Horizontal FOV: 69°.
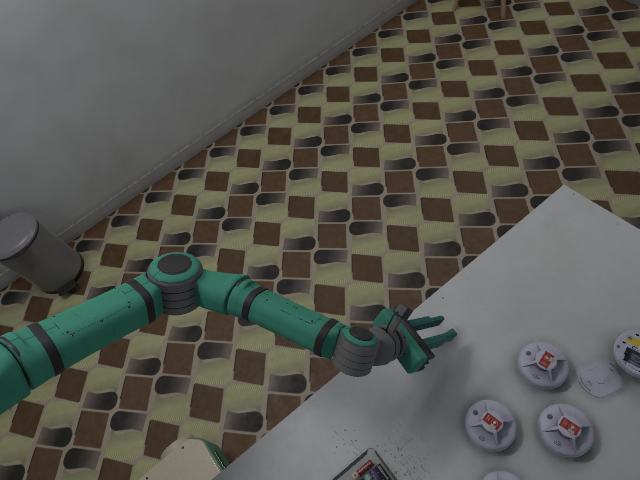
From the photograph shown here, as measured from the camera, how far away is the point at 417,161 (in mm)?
2324

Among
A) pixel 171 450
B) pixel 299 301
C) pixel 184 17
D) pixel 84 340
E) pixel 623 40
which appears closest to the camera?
pixel 84 340

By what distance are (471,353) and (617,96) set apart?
6.394 ft

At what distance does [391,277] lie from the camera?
79.11 inches

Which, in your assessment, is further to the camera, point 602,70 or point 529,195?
point 602,70

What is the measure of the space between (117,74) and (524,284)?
1956 millimetres

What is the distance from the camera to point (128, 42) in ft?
6.825

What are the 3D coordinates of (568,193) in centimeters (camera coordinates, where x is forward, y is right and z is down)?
(120.3, 64.4, -12.1)

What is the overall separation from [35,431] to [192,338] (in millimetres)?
742

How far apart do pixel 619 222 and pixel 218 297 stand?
0.969 meters

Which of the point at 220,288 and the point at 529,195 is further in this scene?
the point at 529,195

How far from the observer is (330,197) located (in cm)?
231.1

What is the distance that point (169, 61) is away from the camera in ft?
7.389

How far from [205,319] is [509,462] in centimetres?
146.8

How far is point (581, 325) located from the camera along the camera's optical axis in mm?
1021

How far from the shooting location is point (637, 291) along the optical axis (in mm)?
1036

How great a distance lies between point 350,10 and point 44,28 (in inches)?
65.17

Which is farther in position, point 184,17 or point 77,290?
point 77,290

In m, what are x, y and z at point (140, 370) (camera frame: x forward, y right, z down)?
(2.008, -0.776, 0.564)

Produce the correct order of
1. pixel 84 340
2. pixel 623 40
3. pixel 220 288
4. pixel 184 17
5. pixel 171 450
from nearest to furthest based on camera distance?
1. pixel 84 340
2. pixel 220 288
3. pixel 171 450
4. pixel 184 17
5. pixel 623 40

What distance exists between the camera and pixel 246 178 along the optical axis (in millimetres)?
2493

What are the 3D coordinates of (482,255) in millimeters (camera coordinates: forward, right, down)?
(1157, 405, 39)

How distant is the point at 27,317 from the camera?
7.488ft
